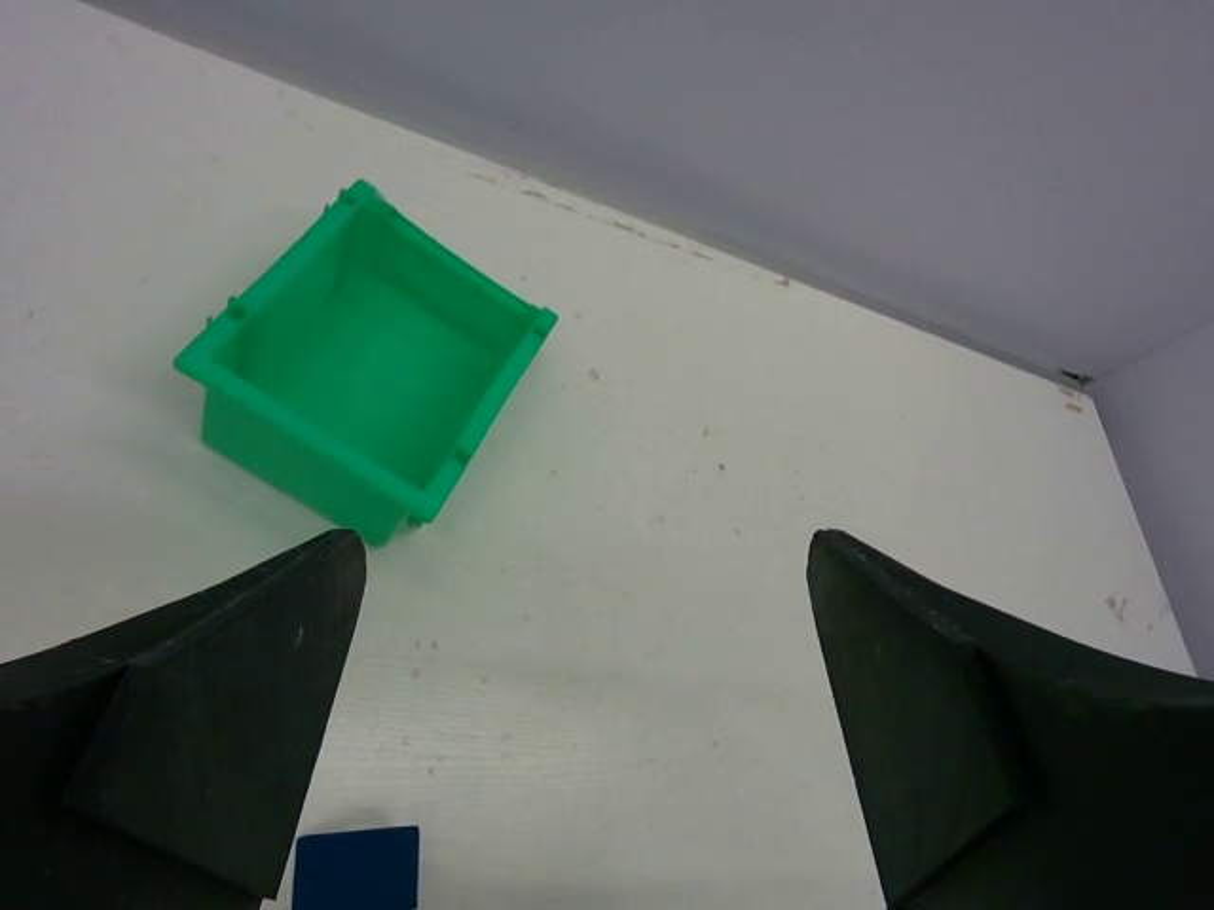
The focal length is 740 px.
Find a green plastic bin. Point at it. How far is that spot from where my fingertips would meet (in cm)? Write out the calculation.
Where the fingertips would meet: at (578, 583), depth ~ 14.8 cm
Green plastic bin: at (361, 370), depth ~ 41.8 cm
Forward = object depth - fingertip depth = 41.8 - 14.8 = 27.0 cm
Right of the fingertips ~ -13.8 cm
Down from the fingertips ~ -7.6 cm
Total distance = sqrt(forward**2 + right**2 + down**2) = sqrt(27.0**2 + (-13.8)**2 + (-7.6)**2) = 31.3 cm
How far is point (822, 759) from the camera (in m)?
0.456
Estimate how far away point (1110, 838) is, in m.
0.063
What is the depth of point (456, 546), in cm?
40.1
